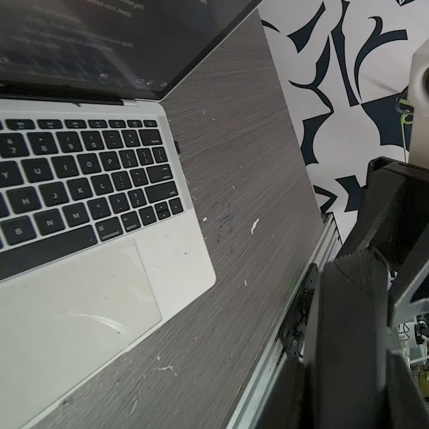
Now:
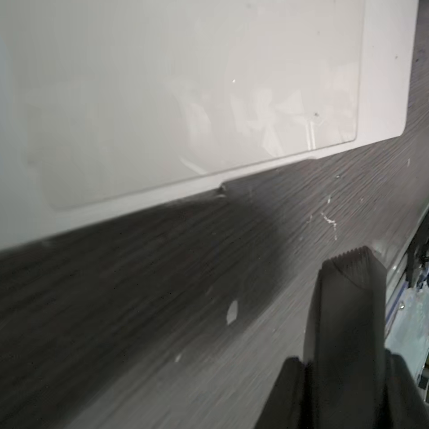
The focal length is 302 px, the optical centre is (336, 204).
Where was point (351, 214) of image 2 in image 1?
[187, 352]
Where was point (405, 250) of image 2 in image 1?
[275, 336]
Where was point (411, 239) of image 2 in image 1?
[281, 323]
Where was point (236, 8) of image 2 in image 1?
[48, 333]
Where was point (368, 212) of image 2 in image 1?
[206, 340]
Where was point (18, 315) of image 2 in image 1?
out of view
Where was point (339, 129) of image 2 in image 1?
[145, 323]
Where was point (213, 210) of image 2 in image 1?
[61, 415]
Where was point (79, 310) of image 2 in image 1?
out of view
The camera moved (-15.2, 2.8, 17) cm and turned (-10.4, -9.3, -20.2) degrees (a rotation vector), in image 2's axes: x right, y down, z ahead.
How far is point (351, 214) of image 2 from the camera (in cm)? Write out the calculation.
Match in image 1: (187, 352)
Lens distortion: small, but non-square pixels can throw off triangulation
Depth ≈ 20.7 cm
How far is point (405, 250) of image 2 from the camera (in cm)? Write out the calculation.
Match in image 1: (275, 336)
Lens distortion: small, but non-square pixels can throw off triangulation
Depth ≈ 37.7 cm
